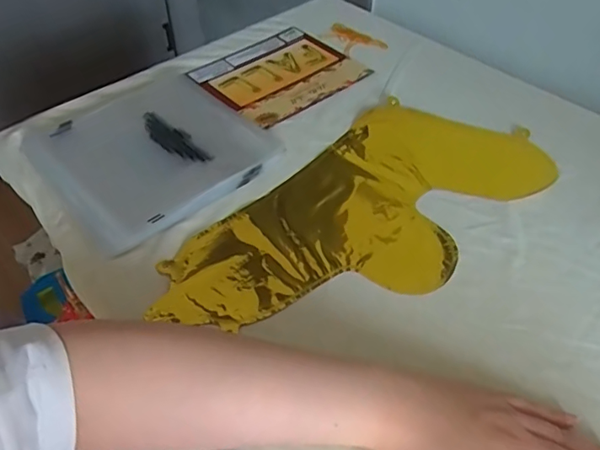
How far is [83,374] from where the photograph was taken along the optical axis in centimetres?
31.8

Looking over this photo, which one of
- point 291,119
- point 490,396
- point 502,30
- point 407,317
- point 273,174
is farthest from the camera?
point 502,30

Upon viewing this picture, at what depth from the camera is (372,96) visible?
0.66 meters

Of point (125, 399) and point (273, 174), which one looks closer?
point (125, 399)

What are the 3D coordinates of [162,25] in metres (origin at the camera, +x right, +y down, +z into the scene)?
(-0.478, -0.691, 1.825)

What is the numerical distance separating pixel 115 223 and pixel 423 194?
1.014ft

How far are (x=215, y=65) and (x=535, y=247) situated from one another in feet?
1.56

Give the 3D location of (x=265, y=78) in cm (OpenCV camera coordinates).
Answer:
(-4.7, -19.4, 70.0)

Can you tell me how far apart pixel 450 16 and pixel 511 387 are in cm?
86.0

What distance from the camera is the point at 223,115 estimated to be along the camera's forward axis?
622 millimetres

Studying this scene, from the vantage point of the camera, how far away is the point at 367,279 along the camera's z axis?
46.9 cm

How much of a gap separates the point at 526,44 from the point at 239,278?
874 millimetres

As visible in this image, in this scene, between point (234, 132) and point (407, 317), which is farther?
point (234, 132)

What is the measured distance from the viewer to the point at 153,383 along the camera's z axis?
0.32 meters

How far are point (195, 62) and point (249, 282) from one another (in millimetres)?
400

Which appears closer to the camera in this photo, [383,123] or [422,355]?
[422,355]

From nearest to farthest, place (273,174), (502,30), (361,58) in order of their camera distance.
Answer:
(273,174), (361,58), (502,30)

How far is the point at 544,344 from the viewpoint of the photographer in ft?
1.40

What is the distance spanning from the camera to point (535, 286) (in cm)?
46.8

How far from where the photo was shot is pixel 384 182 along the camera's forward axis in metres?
0.56

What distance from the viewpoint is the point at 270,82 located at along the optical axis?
69.5 cm

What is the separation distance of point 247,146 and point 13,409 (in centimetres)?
36.0

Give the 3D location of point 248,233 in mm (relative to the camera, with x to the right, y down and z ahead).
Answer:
(-50, 9, 506)
